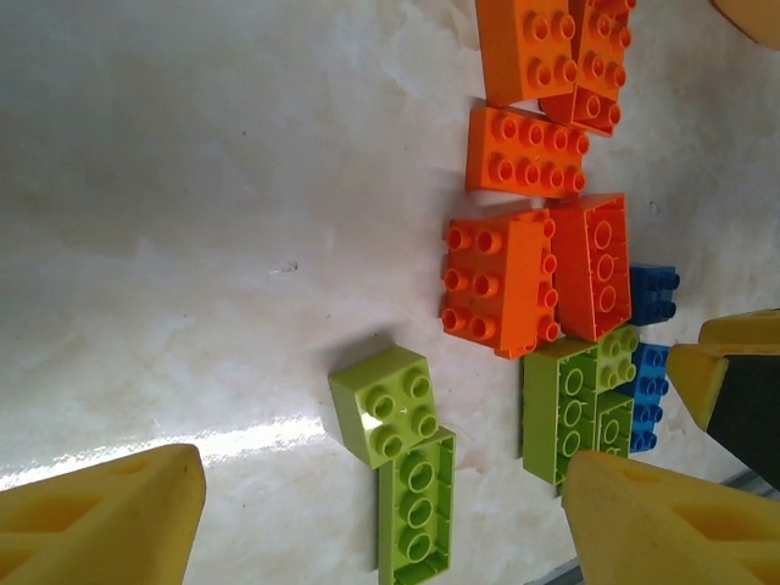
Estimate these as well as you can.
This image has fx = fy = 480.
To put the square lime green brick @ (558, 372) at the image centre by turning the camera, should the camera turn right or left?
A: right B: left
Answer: A
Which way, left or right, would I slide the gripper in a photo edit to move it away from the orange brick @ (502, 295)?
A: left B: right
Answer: A
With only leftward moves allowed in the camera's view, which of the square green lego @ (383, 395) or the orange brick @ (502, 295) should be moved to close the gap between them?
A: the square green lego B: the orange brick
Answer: B
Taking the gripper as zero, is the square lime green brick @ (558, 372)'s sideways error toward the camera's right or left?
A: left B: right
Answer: B
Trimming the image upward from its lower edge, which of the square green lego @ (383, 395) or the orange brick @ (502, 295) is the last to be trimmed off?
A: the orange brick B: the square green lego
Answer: A
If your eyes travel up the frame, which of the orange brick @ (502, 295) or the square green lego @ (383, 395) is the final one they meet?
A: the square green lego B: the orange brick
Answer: B
